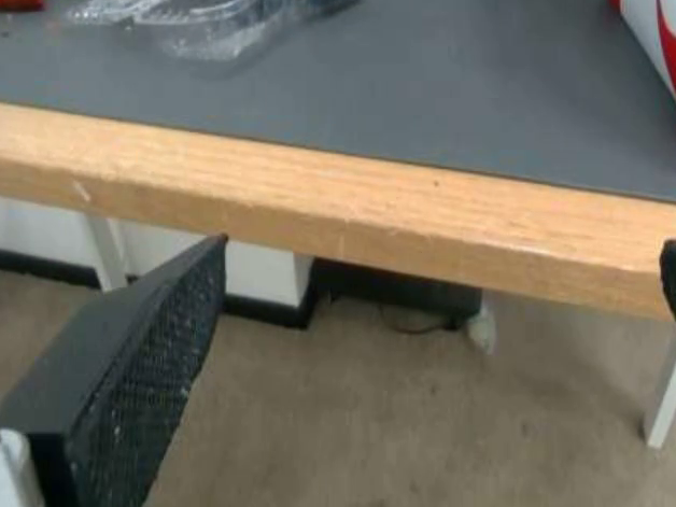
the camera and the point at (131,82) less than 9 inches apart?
no
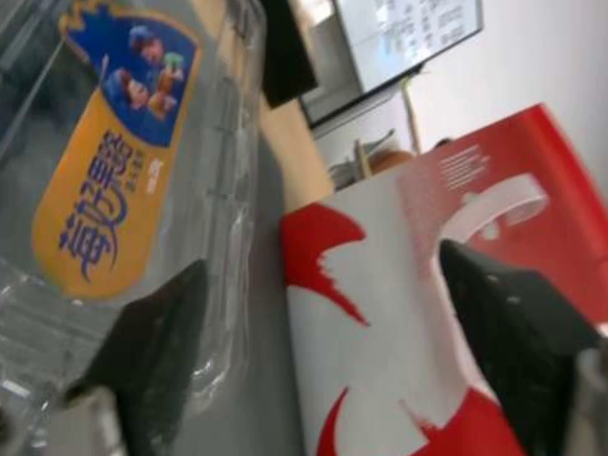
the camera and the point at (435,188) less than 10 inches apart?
no
